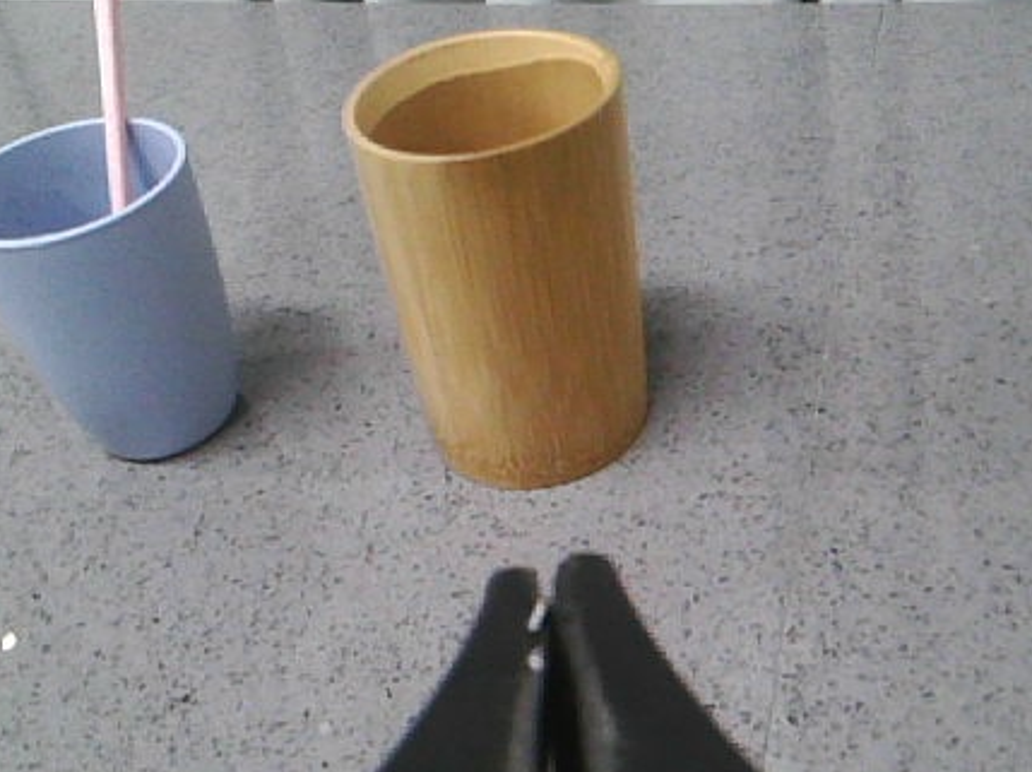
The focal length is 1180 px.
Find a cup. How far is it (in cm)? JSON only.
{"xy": [109, 297], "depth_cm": 36.9}
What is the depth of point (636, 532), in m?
0.373
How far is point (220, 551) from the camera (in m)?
0.388
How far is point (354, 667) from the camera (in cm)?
34.6
